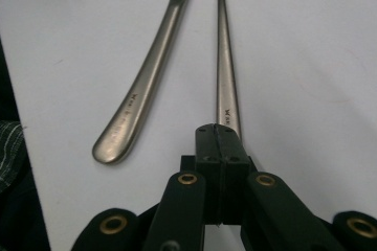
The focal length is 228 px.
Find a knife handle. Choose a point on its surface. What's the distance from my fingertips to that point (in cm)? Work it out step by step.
Where the fingertips would meet: at (208, 142), depth ≈ 11.2 cm
Knife handle: at (136, 98), depth ≈ 12.0 cm
Forward = object depth − fingertip depth = 12.0 − 11.2 = 0.8 cm
Right of the fingertips ≈ -3.7 cm
Down from the fingertips ≈ -2.3 cm
Distance = √(forward² + right² + down²) = √(0.8² + (-3.7)² + (-2.3)²) = 4.4 cm
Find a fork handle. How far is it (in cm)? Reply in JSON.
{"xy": [226, 79], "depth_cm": 12.4}
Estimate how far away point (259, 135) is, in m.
0.113
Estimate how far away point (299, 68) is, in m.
0.124
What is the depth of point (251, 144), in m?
0.111
